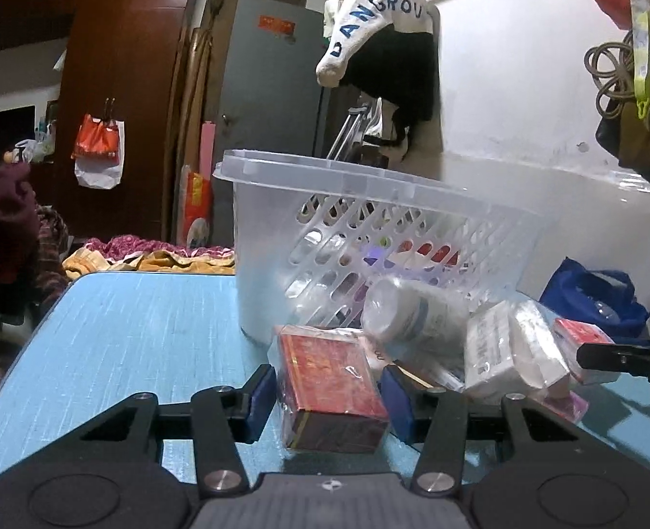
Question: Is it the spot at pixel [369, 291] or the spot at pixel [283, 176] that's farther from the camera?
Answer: The spot at pixel [369, 291]

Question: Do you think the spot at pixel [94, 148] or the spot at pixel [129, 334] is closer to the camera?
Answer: The spot at pixel [129, 334]

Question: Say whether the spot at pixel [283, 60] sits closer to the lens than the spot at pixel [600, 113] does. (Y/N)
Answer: N

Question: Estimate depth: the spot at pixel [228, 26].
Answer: 2159 mm

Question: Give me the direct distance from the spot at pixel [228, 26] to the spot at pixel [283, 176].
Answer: 2681 mm

